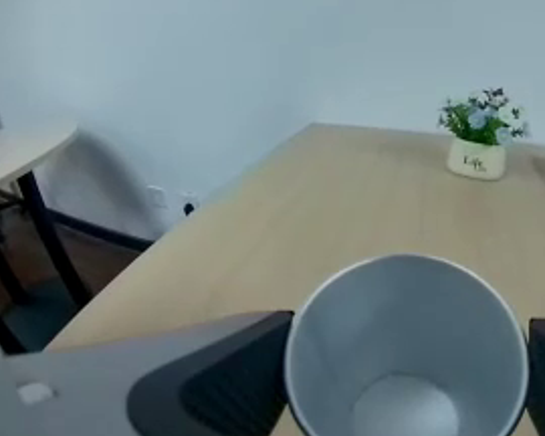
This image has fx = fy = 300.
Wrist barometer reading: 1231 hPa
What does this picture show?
A gripper holds a grey cup over a light wooden table, with a small pot of flowers further back and a pale wall behind.
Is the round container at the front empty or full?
Empty
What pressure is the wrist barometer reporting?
1231 hPa
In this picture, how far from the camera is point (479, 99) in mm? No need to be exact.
447
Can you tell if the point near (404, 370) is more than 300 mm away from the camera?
No.
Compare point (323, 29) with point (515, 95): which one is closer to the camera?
point (515, 95)
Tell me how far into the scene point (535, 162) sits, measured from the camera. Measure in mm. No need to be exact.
529
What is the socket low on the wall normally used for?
It is used to plug in electrical devices for power.
